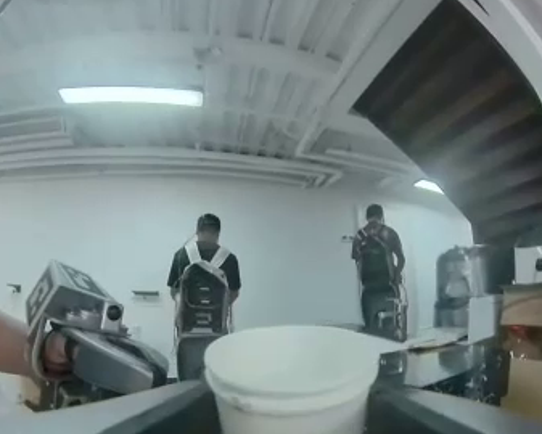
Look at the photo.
Estimate how far from the lens the point at column 369, row 143 is. Answer: About 2.65m
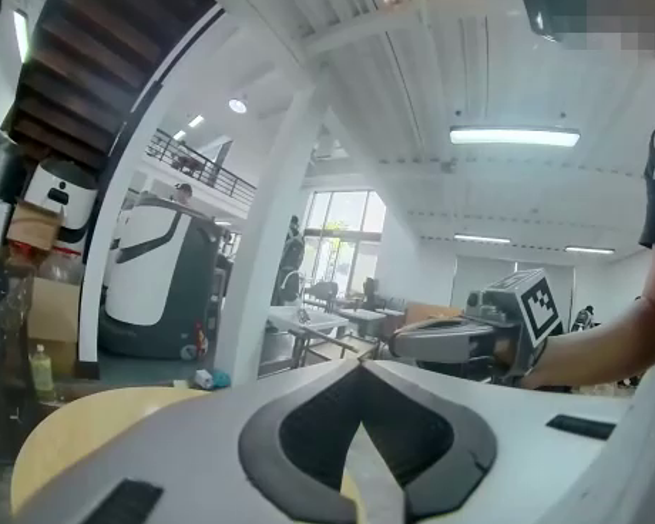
Estimate how far from the lens the point at column 499, row 366 is. Answer: About 0.17m
